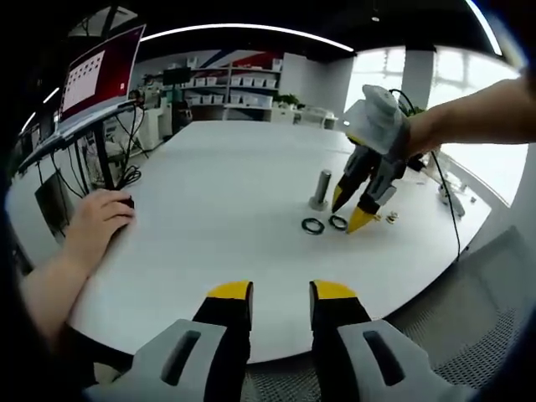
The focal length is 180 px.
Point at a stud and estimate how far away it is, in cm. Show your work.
Pixel: (322, 189)
Endpoints: (316, 209), (323, 169)
Apparent size = √((323 - 316)² + (209 - 169)²) = 41 px
Actual size ≈ 6.9 cm
Distance = focal length × actual size / apparent size = 180 × 6.9 / 41 = 30.3 cm
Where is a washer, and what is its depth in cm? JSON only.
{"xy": [338, 222], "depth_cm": 27.9}
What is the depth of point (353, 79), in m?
3.116
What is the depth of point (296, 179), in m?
0.391
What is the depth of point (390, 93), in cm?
13.8
